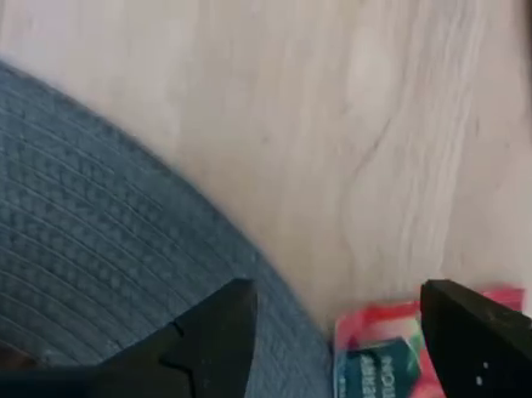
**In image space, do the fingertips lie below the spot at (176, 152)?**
yes

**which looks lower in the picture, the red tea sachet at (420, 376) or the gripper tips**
the red tea sachet at (420, 376)

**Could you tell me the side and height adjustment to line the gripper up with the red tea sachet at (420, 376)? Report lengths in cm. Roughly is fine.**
3 cm right, 4 cm down

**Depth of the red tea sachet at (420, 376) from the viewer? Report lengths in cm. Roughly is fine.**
~13 cm

